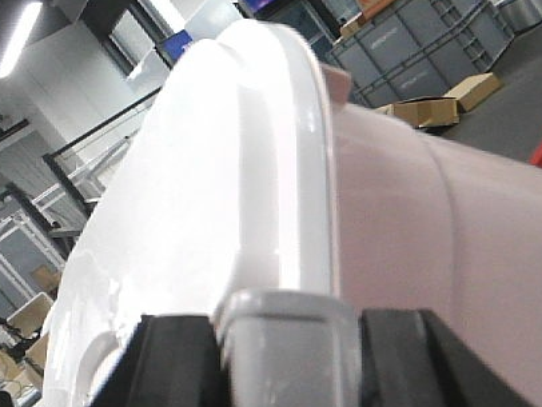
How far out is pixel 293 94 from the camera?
15.7 centimetres

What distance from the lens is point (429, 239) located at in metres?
0.16

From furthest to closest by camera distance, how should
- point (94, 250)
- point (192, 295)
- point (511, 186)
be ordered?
point (94, 250) → point (511, 186) → point (192, 295)

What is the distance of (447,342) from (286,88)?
0.260 feet

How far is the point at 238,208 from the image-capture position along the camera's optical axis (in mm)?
144

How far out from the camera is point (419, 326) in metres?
0.10

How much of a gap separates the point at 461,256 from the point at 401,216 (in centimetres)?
2.3

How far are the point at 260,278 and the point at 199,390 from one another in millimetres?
46

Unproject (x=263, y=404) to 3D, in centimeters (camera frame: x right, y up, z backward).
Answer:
(-0.1, -3.0, -10.0)

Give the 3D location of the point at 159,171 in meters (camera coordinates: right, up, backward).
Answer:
(-0.034, 0.010, -0.203)

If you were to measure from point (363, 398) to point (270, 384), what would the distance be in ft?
0.05

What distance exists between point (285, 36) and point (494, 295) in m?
0.09

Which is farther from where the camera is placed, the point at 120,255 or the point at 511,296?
the point at 120,255

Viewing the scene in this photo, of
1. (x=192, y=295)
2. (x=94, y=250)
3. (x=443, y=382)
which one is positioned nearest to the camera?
(x=443, y=382)

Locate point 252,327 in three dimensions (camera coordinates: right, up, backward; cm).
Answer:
(-0.3, -2.0, -10.6)

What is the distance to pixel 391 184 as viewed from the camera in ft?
0.53

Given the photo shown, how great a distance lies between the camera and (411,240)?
0.16 metres

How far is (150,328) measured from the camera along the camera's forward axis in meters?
0.10

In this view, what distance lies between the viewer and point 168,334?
10.2 cm

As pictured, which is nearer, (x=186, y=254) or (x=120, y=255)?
(x=186, y=254)

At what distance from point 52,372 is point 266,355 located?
0.608 ft

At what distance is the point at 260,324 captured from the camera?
0.11 metres

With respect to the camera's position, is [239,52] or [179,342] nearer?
[179,342]
